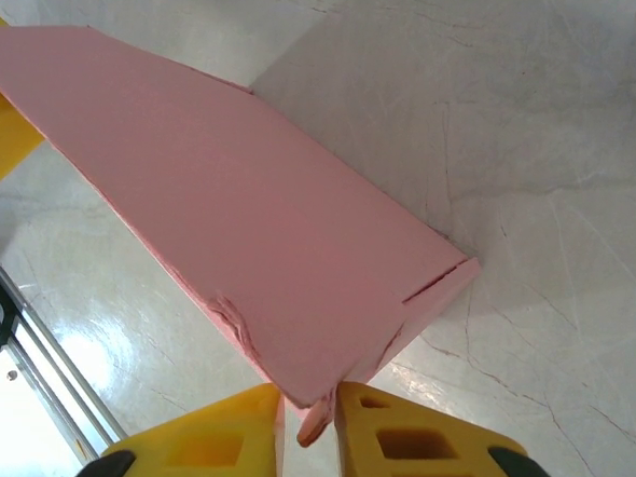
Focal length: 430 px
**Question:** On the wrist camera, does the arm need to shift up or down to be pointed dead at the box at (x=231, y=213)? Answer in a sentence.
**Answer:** To point straight at the box at (x=231, y=213), the robot's hand shifts in its camera picture up.

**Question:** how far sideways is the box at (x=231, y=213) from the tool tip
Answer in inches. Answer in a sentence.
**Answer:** The lateral move that lines the hand up with the box at (x=231, y=213) is 0.8 inches to the left.

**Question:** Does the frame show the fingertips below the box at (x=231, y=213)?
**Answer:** Yes.

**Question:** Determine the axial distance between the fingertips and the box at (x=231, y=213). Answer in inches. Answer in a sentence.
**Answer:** Along the gripper's pointing direction, the box at (x=231, y=213) lies ahead of the fingertips by 1.3 inches.

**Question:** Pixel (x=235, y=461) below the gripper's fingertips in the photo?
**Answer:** Yes.

